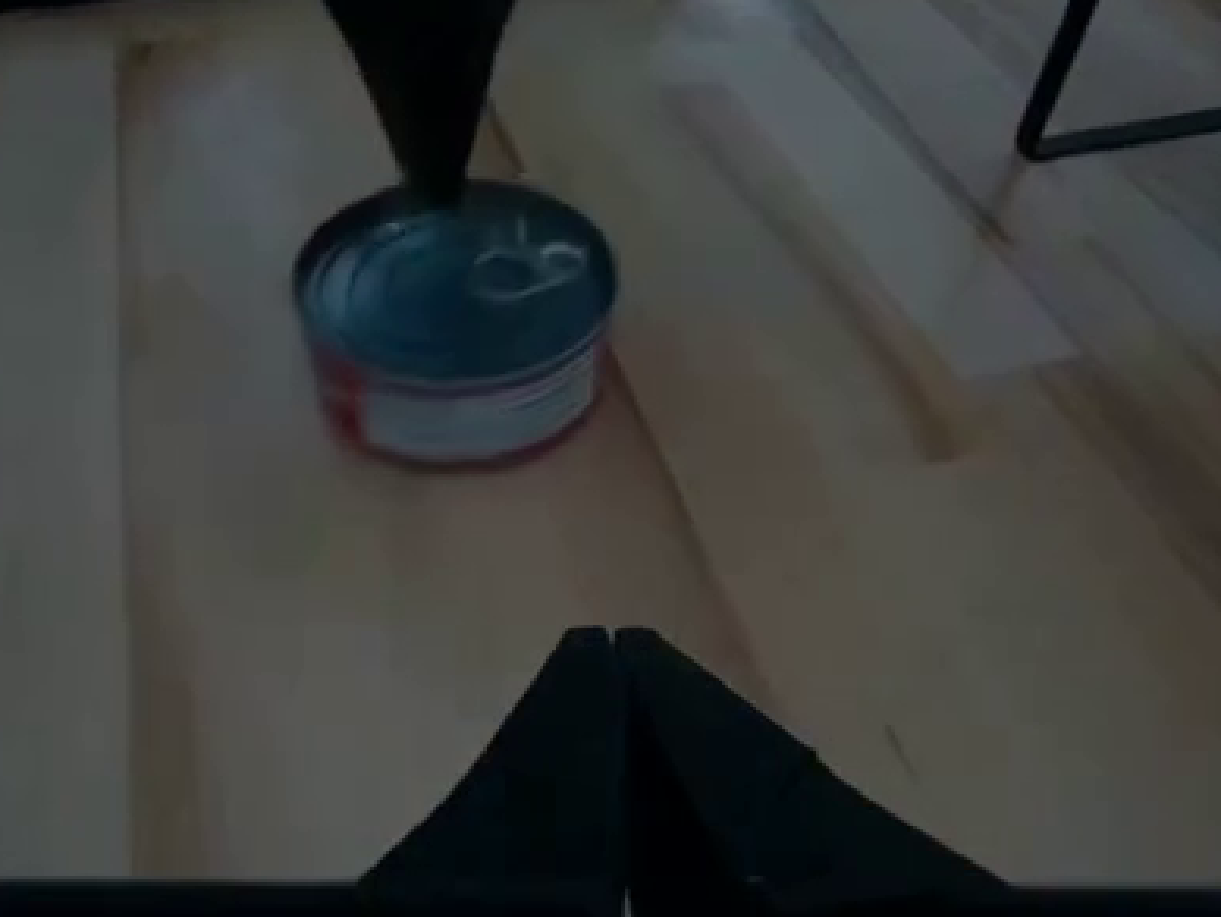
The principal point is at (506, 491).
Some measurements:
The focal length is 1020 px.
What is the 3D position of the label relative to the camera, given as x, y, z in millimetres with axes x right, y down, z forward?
(-17, -16, 256)
